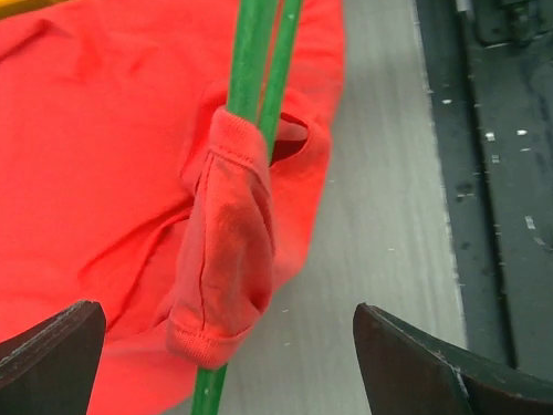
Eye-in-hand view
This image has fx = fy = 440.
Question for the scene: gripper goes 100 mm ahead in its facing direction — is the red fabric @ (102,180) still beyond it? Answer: yes
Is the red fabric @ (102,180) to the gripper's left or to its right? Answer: left
